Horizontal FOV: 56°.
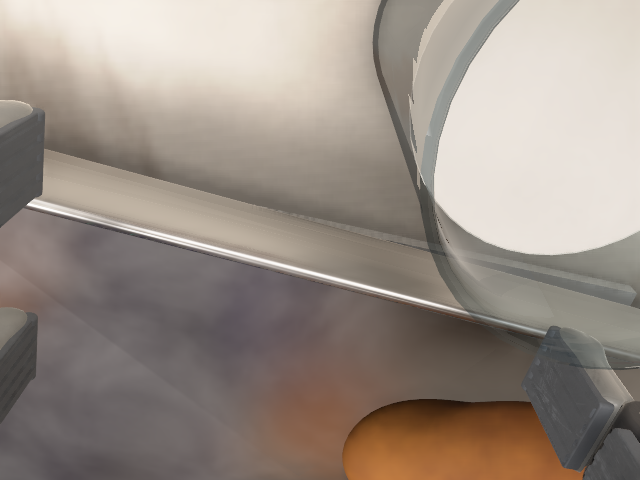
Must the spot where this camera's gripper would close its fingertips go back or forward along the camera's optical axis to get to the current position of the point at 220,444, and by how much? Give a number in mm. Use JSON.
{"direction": "forward", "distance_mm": 108}

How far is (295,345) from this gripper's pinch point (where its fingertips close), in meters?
0.083

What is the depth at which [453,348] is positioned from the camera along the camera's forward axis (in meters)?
0.233

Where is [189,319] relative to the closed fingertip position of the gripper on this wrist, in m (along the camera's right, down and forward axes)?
(-0.044, 0.013, 0.074)

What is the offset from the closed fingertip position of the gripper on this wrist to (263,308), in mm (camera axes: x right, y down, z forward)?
(-16, 8, 71)

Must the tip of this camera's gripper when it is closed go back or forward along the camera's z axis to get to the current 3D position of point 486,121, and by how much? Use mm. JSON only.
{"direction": "back", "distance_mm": 34}

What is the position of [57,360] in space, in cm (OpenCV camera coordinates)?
(-10.4, 4.8, 23.8)

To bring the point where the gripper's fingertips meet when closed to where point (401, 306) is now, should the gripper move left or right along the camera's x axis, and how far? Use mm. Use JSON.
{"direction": "right", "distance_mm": 36}

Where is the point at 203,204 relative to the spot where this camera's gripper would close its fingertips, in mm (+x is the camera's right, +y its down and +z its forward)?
(-32, -29, 40)

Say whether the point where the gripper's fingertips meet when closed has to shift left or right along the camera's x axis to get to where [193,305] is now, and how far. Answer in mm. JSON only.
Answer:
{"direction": "left", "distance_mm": 42}

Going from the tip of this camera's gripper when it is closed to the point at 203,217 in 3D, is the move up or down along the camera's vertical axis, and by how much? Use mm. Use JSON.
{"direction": "up", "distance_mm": 24}

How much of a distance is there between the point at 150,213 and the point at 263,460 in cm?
13.9

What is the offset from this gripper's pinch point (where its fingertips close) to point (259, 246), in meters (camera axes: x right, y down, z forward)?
(-0.013, -0.015, 0.029)

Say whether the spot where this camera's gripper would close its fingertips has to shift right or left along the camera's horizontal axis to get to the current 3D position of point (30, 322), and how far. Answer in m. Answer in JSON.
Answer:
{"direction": "left", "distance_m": 0.067}

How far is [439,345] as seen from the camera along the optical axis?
0.762 ft

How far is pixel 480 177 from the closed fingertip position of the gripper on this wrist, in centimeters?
5.7

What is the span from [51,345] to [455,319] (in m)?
0.156

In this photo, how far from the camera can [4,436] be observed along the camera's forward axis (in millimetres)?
260

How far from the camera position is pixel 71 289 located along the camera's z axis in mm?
221

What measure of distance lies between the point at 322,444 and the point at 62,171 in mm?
155
